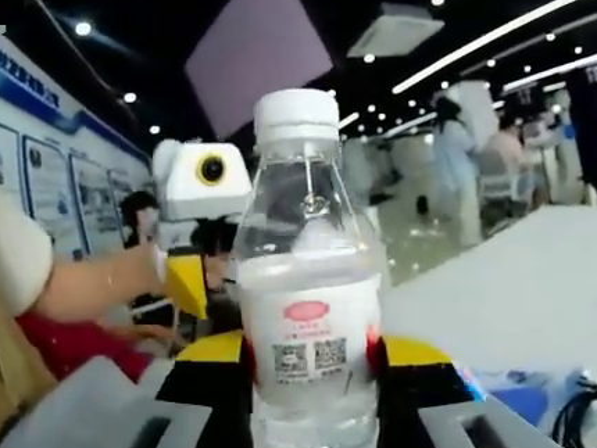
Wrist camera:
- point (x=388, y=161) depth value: 488.0 centimeters.
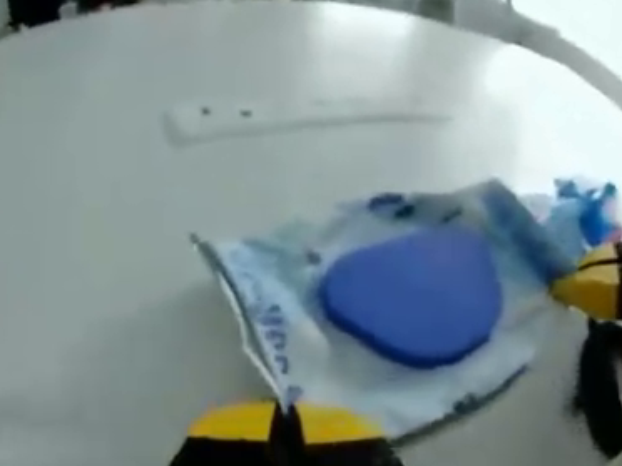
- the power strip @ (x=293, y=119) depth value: 28.0 centimeters.
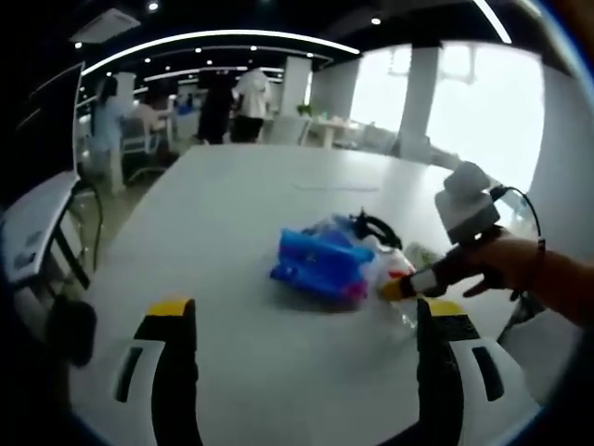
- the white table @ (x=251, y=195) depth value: 47.9 centimeters.
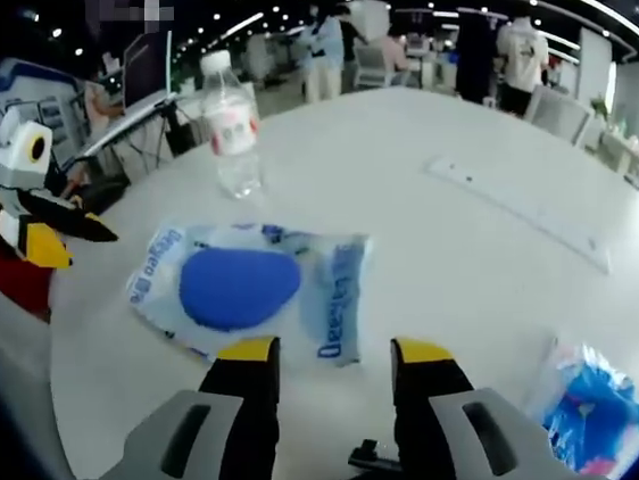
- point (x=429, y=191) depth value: 24.8 centimeters.
